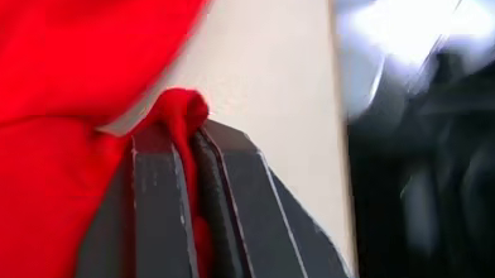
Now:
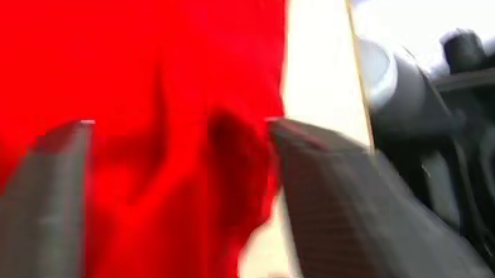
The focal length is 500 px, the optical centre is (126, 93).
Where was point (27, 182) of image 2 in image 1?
on the gripper
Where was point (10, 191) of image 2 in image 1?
on the gripper
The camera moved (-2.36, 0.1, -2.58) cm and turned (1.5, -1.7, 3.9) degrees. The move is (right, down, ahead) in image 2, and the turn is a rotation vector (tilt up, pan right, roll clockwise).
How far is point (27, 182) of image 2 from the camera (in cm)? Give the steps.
In image 1: it moves with the camera, so can't triangulate
Depth by eye ≈ 7.3 cm
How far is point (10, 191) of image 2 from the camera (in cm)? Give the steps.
In image 1: it moves with the camera, so can't triangulate
Depth by eye ≈ 7.3 cm
